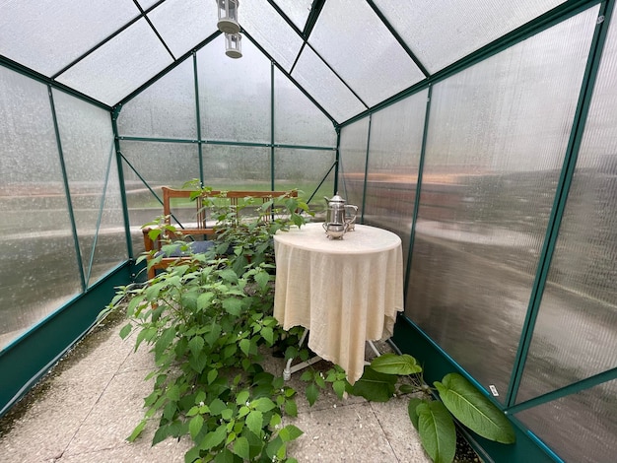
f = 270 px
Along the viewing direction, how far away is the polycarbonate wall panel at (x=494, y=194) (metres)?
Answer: 1.11m
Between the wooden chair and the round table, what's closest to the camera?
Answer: the round table
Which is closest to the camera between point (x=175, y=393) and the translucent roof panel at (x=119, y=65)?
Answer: point (x=175, y=393)
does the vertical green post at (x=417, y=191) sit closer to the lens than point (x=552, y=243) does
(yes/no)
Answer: no
